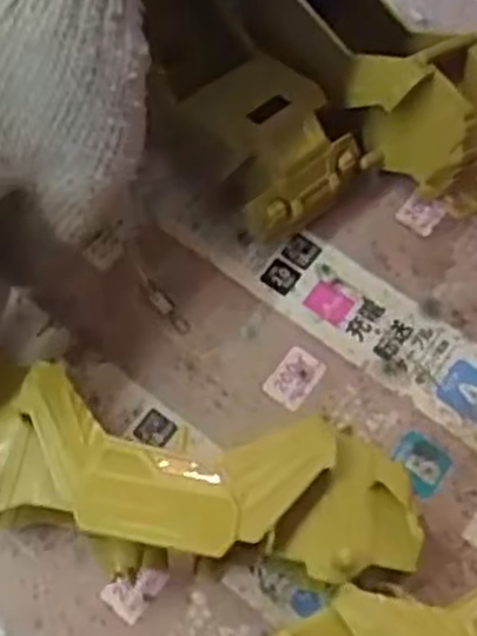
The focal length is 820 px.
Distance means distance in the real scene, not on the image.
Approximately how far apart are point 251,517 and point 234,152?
13.2cm

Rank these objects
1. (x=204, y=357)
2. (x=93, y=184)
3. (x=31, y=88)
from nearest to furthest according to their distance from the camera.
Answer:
1. (x=31, y=88)
2. (x=93, y=184)
3. (x=204, y=357)

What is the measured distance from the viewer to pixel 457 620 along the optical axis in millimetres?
243

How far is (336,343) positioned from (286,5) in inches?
5.46

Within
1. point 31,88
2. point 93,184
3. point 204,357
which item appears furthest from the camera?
point 204,357

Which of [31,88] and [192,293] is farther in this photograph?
[192,293]

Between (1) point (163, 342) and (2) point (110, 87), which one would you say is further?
(1) point (163, 342)

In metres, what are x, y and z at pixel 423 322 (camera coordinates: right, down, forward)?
(0.074, 0.001, 0.335)

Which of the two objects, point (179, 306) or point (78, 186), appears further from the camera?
point (179, 306)

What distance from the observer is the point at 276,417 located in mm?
317

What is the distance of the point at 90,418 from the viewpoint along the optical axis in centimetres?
26.0

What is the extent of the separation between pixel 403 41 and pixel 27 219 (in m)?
0.181

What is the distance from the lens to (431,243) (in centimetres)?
35.0

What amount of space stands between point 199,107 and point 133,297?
0.079 metres

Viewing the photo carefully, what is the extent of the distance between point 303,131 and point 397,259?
0.070 meters

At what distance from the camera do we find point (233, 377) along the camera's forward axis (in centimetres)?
32.2

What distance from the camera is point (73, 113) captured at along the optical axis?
22.2 cm

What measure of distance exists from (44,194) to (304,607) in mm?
165

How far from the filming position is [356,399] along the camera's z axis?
321 mm

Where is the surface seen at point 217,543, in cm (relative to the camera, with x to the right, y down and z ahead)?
(-0.6, 6.6, 24.3)

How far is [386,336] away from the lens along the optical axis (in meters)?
0.332

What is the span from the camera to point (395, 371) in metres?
0.327

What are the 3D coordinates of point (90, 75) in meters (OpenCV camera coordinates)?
(-0.040, -0.066, 0.219)
